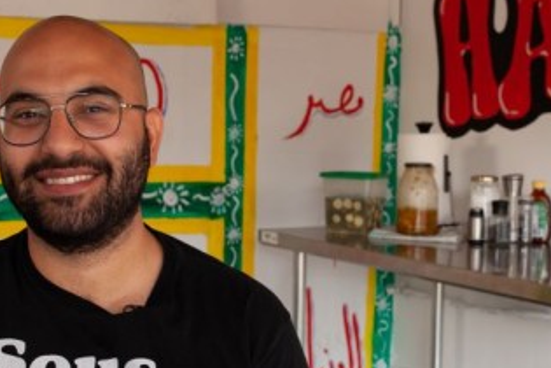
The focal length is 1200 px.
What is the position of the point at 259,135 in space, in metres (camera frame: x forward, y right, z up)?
(3.60, -0.05, 0.14)

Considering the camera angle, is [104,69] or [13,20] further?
[13,20]

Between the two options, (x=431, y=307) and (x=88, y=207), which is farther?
(x=431, y=307)

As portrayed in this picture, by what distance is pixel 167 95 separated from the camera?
342 centimetres

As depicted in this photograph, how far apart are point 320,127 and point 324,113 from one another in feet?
0.15

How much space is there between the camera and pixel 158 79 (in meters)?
3.39

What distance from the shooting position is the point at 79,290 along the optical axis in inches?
61.8

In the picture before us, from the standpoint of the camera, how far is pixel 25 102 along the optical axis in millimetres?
1550

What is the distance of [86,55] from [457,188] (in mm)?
2180

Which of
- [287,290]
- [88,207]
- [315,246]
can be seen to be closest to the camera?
[88,207]

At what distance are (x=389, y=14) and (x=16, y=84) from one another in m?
2.41

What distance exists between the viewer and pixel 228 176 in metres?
3.55

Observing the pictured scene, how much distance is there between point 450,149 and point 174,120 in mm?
842

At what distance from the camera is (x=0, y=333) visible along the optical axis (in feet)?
4.93

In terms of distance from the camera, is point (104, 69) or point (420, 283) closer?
point (104, 69)

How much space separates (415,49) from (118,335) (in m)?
2.44

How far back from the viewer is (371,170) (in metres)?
3.78

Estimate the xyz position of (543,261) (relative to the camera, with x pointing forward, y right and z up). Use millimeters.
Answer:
(2641, 591, -172)

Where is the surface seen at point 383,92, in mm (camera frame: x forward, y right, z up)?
(3797, 343, 290)

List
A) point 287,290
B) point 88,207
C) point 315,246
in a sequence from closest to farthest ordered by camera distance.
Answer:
point 88,207, point 315,246, point 287,290

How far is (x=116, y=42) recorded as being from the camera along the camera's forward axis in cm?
162

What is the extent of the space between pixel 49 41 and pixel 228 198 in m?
2.00

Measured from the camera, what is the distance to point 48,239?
155 cm
